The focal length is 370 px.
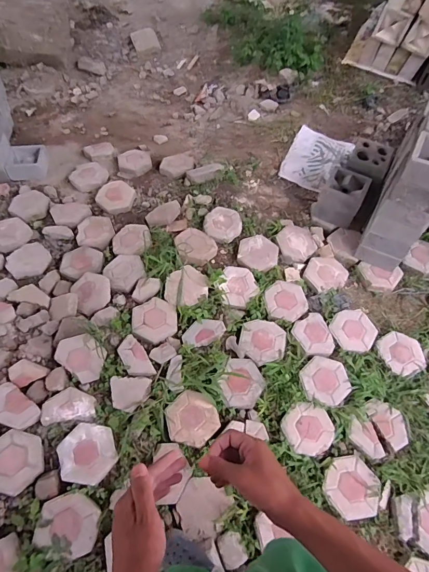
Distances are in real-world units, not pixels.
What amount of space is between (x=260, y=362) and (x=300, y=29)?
6.974 ft

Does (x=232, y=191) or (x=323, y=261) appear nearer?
(x=323, y=261)

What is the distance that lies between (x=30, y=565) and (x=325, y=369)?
3.994 ft

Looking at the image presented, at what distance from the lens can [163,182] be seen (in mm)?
2140

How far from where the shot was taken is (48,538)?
1187mm

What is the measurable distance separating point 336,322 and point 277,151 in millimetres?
1124

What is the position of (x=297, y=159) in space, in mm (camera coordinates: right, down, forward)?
(488, -748, 2172)

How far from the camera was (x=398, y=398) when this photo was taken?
4.913 ft

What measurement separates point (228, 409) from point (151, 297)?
592 mm

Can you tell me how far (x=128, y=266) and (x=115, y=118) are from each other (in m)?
1.249

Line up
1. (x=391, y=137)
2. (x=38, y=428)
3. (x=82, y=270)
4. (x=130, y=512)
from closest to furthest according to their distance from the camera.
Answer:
(x=130, y=512) < (x=38, y=428) < (x=82, y=270) < (x=391, y=137)

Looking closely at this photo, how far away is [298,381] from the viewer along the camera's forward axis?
1.507 metres

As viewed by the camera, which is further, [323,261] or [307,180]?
[307,180]

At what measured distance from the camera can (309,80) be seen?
7.888ft

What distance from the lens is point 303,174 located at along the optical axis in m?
2.124

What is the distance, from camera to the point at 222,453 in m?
0.489

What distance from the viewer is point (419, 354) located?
5.174ft

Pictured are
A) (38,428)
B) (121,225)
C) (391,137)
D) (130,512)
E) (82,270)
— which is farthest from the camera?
(391,137)

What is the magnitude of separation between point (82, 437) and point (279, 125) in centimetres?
203.4

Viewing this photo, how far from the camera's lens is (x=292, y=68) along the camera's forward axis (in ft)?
7.925

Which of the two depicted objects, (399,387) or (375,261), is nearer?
(399,387)

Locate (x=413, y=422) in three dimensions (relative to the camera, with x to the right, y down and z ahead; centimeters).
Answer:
(78.0, 53.4, 144.4)

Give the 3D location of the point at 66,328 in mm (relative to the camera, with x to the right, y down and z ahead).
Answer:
(-613, 176, 1530)
